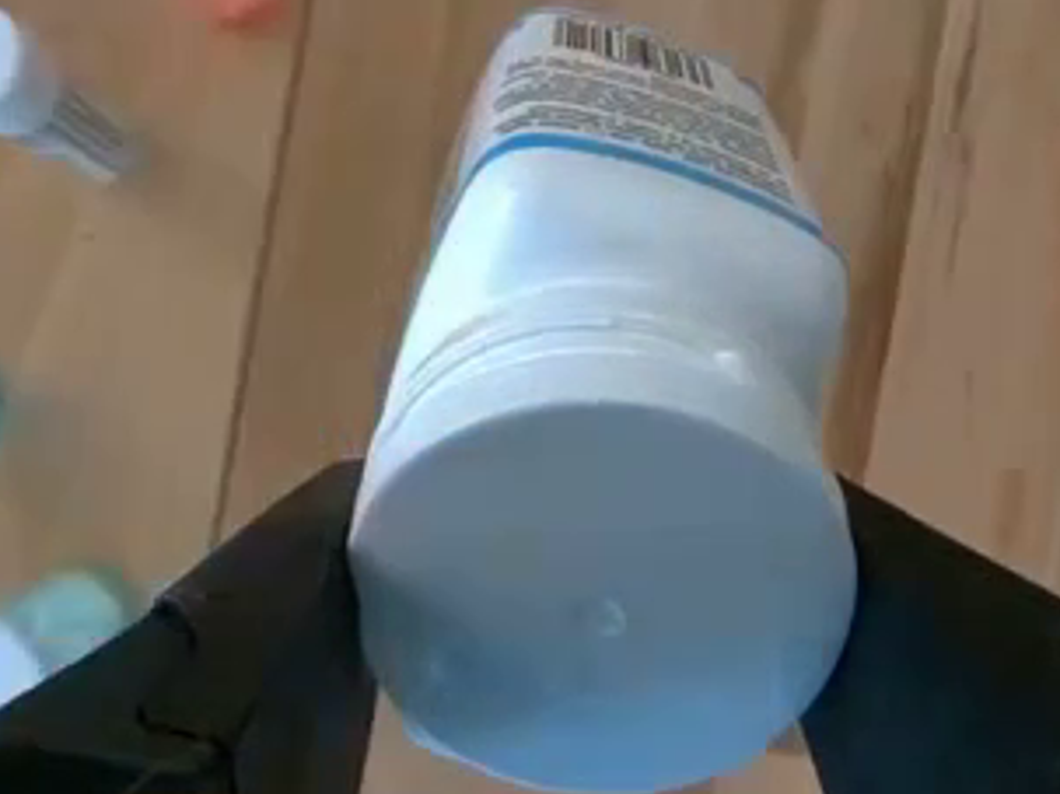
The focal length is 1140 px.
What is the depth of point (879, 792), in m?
0.08
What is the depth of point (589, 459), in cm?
8.1
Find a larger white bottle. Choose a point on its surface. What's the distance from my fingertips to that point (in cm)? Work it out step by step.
Where the fingertips would meet: at (598, 522), depth ~ 11.0 cm
Larger white bottle: at (599, 442), depth ~ 8.1 cm
Ahead = object depth - fingertip depth = 8.1 - 11.0 = -2.9 cm
Right of the fingertips ~ -0.3 cm
Down from the fingertips ~ -1.1 cm
Total distance = sqrt(ahead**2 + right**2 + down**2) = sqrt((-2.9)**2 + (-0.3)**2 + (-1.1)**2) = 3.1 cm
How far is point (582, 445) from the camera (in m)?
0.08
